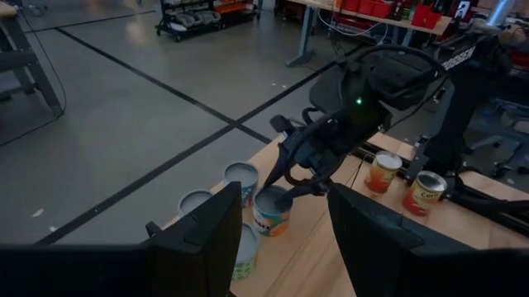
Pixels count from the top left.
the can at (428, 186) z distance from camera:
67 cm
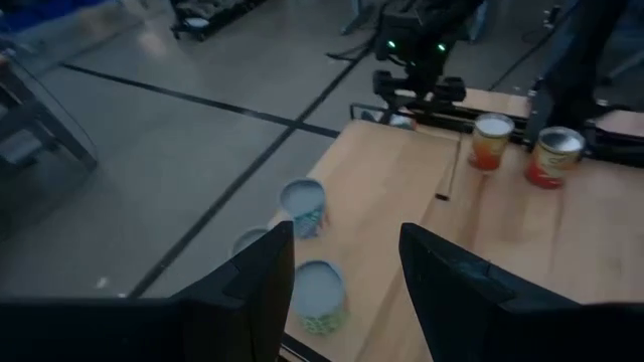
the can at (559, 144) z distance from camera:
59 cm
